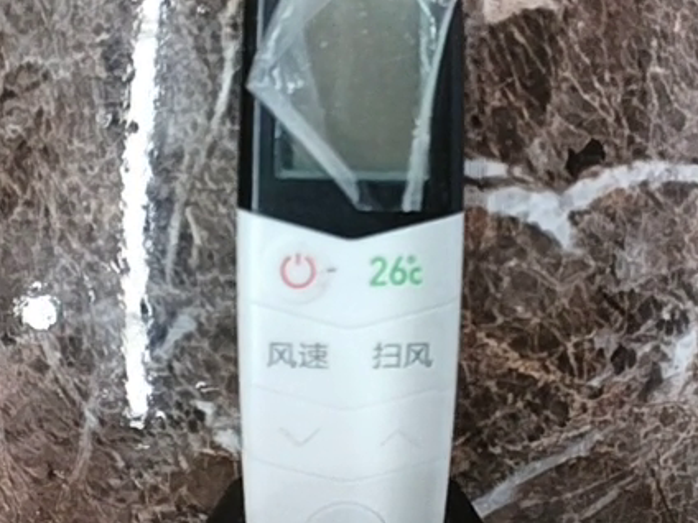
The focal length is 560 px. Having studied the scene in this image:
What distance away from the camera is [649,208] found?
0.318 feet

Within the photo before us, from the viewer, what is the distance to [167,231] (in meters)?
0.094

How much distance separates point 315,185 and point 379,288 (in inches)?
0.57

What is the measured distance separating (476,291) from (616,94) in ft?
0.149

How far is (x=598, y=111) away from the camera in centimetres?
9.4

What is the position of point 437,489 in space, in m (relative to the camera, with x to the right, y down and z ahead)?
(0.012, 0.032, 0.074)

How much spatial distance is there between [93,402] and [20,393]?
0.016 meters

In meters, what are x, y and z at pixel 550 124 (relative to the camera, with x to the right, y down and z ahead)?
(0.036, -0.024, 0.094)

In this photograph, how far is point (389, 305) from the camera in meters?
0.068

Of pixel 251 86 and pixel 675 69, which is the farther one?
pixel 675 69

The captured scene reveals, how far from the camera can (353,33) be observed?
0.063 metres

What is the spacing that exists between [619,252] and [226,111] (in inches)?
2.98

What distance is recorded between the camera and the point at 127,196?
0.092 metres

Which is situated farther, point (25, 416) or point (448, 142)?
point (25, 416)

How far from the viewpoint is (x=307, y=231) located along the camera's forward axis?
67 mm

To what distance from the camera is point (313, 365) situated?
6.9 centimetres

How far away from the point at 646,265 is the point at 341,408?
0.220 feet

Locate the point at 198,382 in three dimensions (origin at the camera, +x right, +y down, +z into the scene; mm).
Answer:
(-27, 22, 97)

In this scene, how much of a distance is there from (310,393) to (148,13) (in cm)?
7.0

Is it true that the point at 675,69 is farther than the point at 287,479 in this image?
Yes

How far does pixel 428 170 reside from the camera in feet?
0.217
